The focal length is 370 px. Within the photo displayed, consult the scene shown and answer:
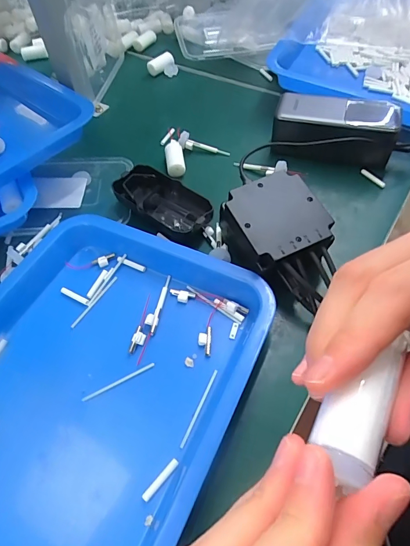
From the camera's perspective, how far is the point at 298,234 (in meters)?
0.308

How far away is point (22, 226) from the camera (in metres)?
0.376

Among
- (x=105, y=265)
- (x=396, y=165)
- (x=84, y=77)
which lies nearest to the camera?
(x=105, y=265)

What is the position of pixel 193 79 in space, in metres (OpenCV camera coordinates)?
(-0.017, -0.296, 0.557)

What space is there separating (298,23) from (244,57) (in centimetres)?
8.4

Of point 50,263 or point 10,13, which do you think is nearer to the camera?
point 50,263

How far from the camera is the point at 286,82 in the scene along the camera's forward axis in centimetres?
45.9

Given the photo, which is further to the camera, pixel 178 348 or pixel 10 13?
pixel 10 13

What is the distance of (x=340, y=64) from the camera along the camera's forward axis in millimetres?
508

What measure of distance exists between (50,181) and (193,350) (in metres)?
0.262

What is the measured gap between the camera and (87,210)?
0.394 metres

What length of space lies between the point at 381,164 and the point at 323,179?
75 millimetres

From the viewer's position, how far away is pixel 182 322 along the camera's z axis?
31.9 cm

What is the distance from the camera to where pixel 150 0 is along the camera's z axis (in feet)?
2.126

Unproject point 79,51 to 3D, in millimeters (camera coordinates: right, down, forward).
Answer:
(-163, -286, 467)

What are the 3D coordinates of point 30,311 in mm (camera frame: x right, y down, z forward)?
(-157, 34, 330)

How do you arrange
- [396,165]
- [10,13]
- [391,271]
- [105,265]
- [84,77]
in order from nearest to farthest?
1. [391,271]
2. [105,265]
3. [396,165]
4. [84,77]
5. [10,13]

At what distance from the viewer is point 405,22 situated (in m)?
0.519

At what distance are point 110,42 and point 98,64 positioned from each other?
9.0 centimetres

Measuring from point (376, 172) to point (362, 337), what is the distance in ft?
1.119

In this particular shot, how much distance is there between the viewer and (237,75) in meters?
0.537

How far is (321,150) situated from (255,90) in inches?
6.67
